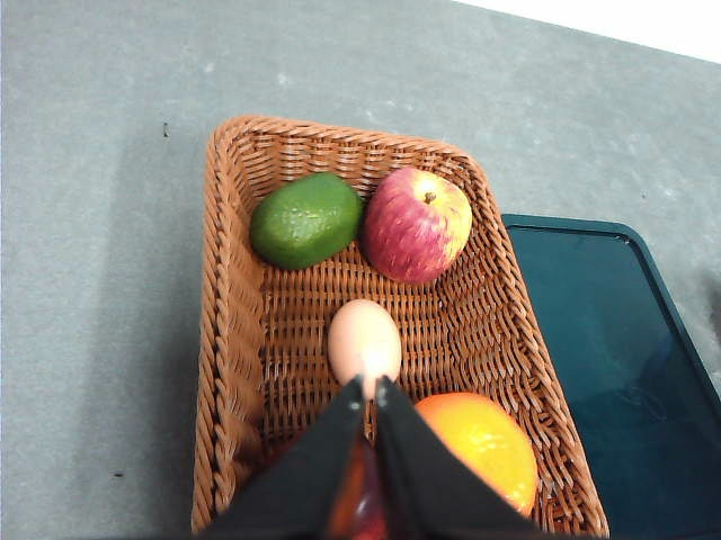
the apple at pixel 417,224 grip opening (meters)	0.07
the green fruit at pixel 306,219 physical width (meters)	0.05
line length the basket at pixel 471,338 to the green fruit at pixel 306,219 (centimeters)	14
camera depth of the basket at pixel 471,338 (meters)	0.34
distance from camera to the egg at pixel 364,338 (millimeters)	294
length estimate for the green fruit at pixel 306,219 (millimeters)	75
